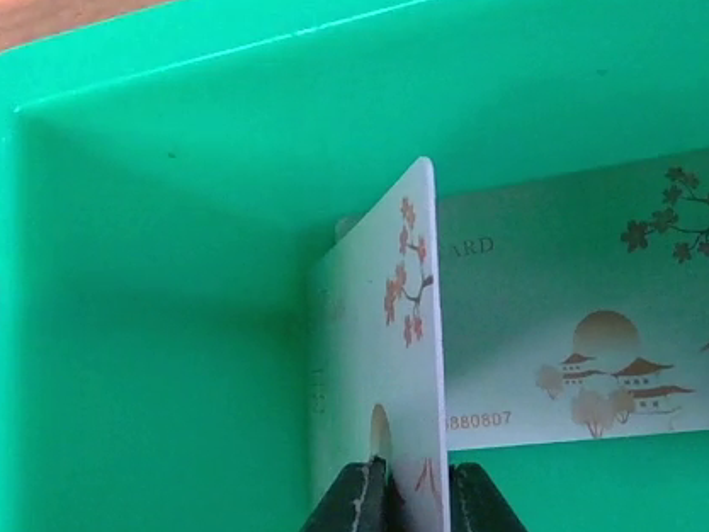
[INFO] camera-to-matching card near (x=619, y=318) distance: 12.8cm.
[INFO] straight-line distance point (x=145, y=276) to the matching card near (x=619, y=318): 8.8cm.
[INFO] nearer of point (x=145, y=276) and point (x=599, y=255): Point (x=145, y=276).
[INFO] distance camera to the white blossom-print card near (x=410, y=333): 9.2cm.
